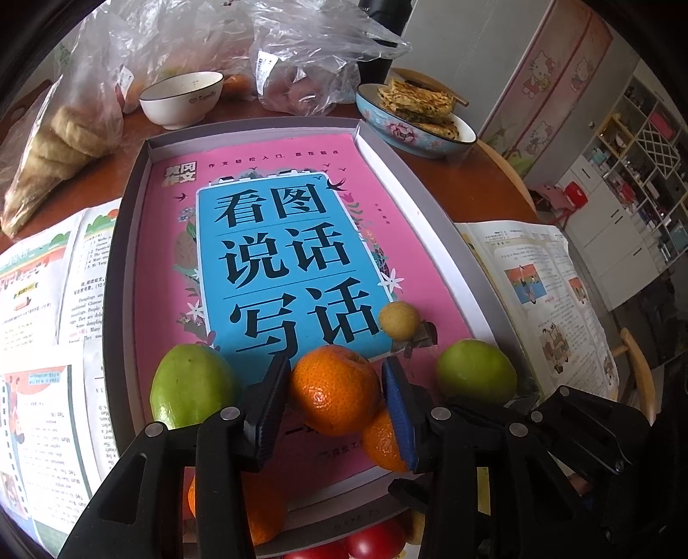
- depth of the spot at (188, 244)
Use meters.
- 0.158 m
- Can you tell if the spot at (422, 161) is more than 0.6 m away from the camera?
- nope
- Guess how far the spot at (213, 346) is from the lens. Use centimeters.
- 13.2 cm
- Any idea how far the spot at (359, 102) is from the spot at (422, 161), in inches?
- 4.6 in
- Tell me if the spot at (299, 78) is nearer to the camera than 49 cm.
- yep
